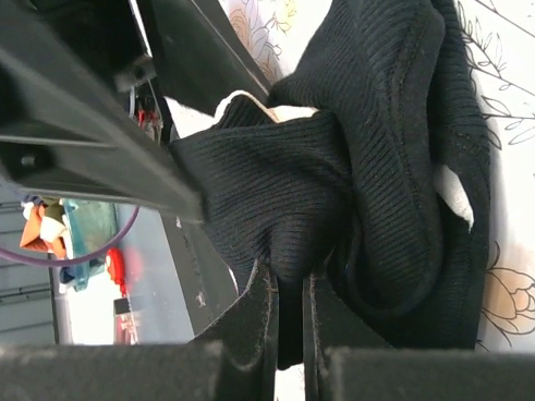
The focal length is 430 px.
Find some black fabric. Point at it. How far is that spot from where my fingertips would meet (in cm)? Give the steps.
Where the fingertips would meet: pixel (295, 269), depth: about 14.9 cm
Black fabric: pixel (336, 181), depth: about 12.9 cm
Forward = object depth - fingertip depth = 12.9 - 14.9 = -2.0 cm
Right of the fingertips: about 1.2 cm
Down from the fingertips: about -2.9 cm
Straight-line distance = sqrt(forward^2 + right^2 + down^2) = sqrt((-2.0)^2 + 1.2^2 + (-2.9)^2) = 3.7 cm
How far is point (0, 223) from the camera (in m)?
2.32
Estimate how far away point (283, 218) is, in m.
0.13
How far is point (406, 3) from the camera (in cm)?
10.5
